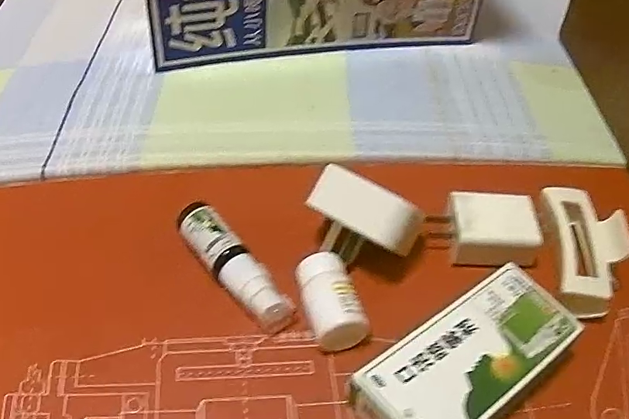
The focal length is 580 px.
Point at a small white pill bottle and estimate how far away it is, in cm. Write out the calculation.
Pixel: (336, 317)
Opposite edges: (309, 255), (350, 347)
Span in the image = sqrt((350 - 309)^2 + (347 - 255)^2) = 101 px
Actual span: about 5.3 cm
Depth = focal length * actual span / span in the image = 580 * 5.3 / 101 = 30.4 cm
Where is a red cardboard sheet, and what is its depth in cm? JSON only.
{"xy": [43, 331], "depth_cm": 28.4}
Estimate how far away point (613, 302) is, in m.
0.34
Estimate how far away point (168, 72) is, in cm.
41.8
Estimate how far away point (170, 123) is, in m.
0.38
